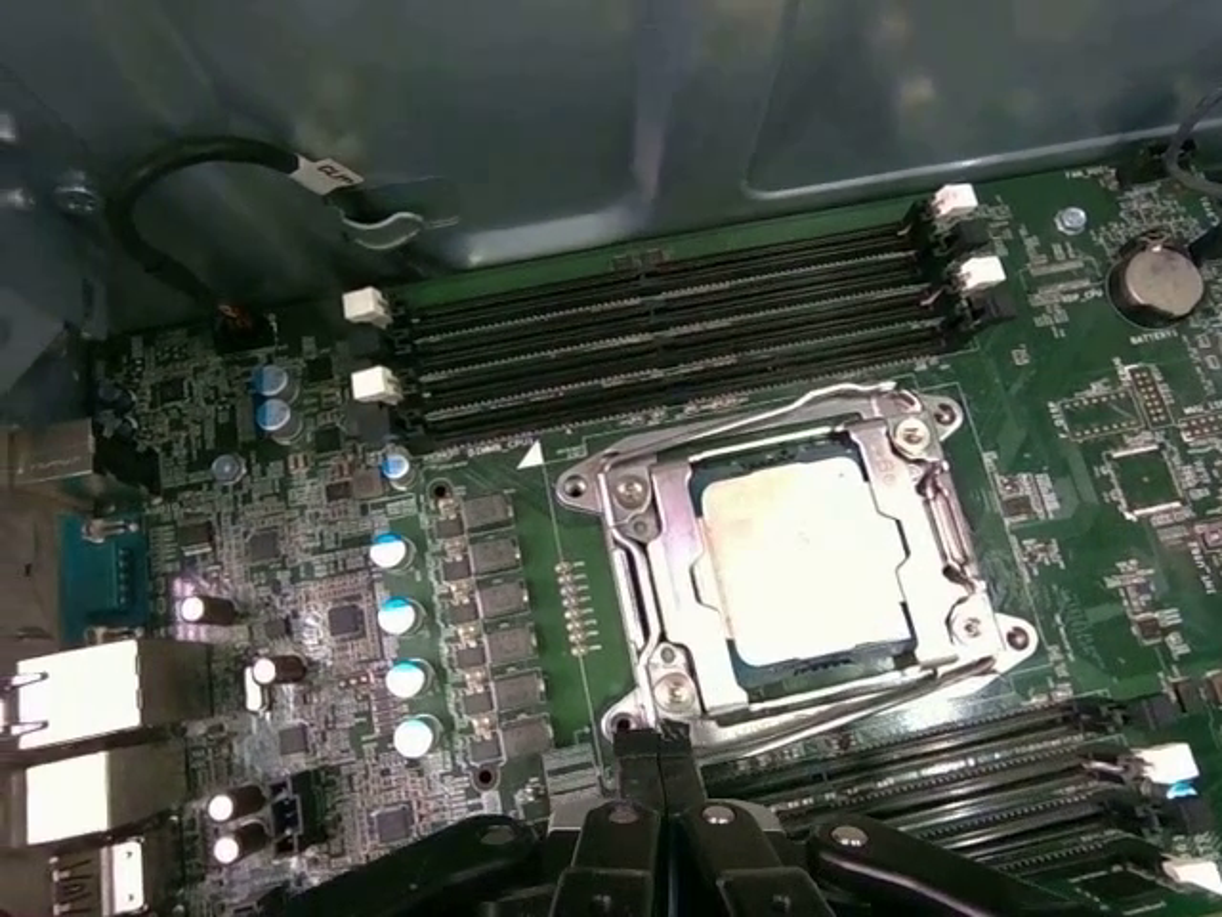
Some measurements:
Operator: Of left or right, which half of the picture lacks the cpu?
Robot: left
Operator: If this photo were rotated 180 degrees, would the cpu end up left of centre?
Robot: yes
